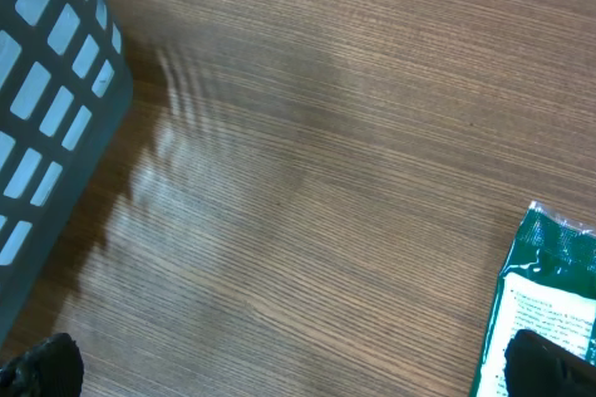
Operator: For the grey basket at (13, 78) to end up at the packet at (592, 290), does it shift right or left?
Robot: right
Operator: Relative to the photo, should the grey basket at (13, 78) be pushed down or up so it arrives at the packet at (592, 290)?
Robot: down
